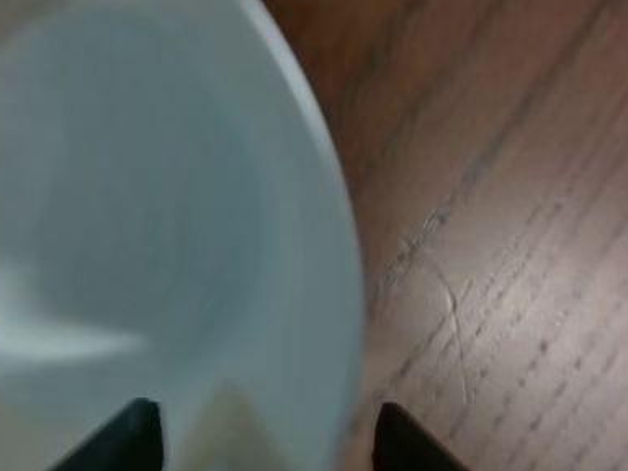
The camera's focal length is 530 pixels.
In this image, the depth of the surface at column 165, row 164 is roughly 10.1 cm.
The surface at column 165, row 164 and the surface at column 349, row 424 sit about 6.8 cm from each other.
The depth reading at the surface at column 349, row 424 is 11.8 cm.
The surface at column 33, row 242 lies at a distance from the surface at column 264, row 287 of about 4.9 cm.
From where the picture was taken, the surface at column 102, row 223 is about 10.4 cm away.
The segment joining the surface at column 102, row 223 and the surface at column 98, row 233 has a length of 0.2 cm.
